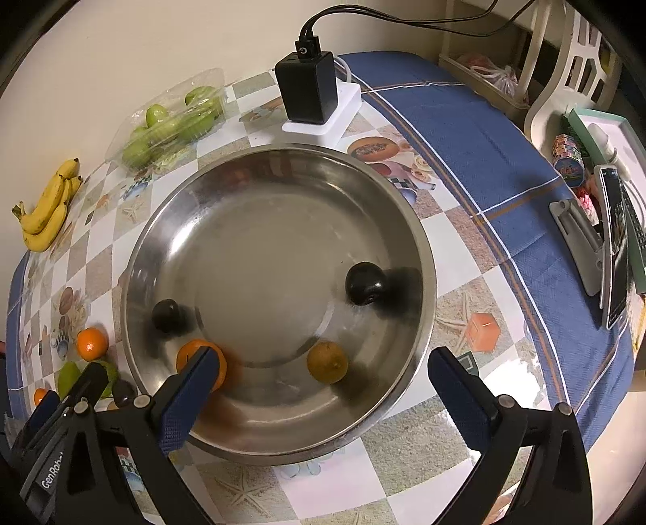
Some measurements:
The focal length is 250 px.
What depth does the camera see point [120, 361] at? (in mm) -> That's 170 mm.
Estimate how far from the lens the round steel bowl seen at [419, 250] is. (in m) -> That's 0.142 m.
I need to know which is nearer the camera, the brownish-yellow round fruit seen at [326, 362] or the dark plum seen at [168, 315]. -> That would be the brownish-yellow round fruit.
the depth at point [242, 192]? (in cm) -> It's 20.4 cm away.
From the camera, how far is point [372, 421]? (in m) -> Depth: 0.113 m.
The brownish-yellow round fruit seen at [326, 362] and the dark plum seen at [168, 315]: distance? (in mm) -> Somewhere around 122 mm.
